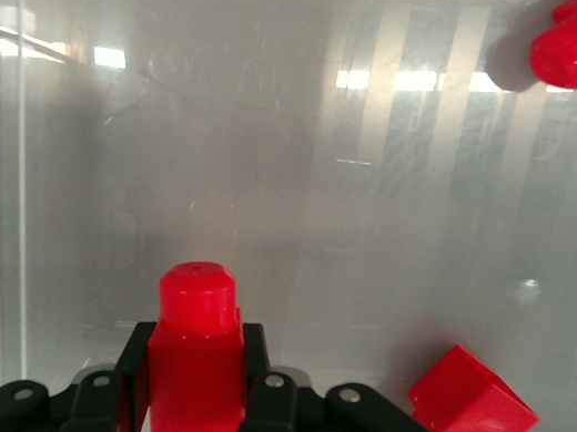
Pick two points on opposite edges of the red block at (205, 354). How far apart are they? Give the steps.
Real size ≈ 3.1 cm
Edges: (148, 356), (244, 353)
Size in pixels = √((244 - 148)² + (356 - 353)²) = 96 px
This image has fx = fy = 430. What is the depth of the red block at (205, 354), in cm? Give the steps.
Distance = focal length · real size / size in pixels = 430 · 3.1 / 96 = 13.9 cm
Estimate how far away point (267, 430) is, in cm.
9.0
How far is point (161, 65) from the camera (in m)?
0.185
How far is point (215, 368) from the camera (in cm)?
13.6
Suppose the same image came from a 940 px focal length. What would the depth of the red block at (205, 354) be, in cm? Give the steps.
Distance = focal length · real size / size in pixels = 940 · 3.1 / 96 = 30.4 cm
